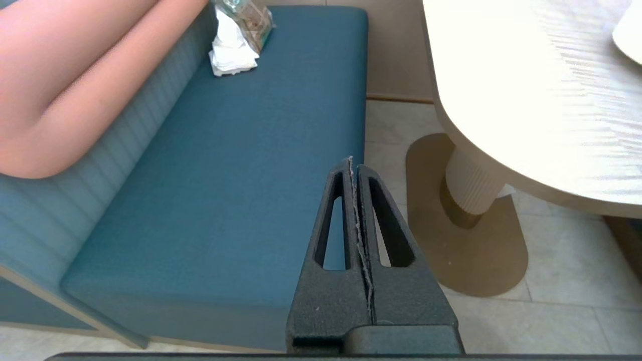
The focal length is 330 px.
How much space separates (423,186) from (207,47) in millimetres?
902

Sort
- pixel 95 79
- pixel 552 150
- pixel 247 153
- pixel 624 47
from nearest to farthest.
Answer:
pixel 552 150 → pixel 624 47 → pixel 95 79 → pixel 247 153

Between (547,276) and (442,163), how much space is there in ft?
1.726

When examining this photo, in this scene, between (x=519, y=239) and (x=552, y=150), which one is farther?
(x=519, y=239)

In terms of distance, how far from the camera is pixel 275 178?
723 mm

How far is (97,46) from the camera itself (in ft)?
1.912

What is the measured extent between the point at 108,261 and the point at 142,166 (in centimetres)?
24.2

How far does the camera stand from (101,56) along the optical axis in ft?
1.993

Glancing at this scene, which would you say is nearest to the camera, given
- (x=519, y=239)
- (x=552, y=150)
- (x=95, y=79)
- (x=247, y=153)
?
(x=552, y=150)

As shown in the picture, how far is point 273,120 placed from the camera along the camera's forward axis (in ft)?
2.809

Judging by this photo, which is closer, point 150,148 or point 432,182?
point 150,148

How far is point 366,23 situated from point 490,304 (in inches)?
43.63

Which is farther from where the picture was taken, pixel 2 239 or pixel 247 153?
pixel 247 153

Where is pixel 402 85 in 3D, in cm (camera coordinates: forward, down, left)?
(158.1, -48.5, -38.7)

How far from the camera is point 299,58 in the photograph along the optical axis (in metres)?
1.060

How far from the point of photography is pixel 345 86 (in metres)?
0.949

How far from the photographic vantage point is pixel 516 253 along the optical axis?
1.052 meters

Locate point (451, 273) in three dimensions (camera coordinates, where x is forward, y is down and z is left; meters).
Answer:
(1.011, 0.274, -0.401)

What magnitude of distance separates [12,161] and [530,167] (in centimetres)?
68.1

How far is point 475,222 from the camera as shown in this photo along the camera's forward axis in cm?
108.8

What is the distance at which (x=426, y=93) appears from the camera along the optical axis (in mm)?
1578

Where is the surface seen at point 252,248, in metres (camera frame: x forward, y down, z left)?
(0.611, 0.118, 0.132)

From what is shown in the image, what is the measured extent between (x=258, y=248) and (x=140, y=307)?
0.880ft
